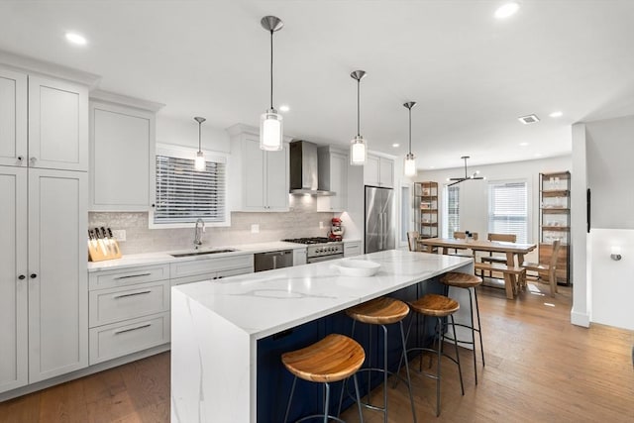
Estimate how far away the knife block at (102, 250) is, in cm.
285.0
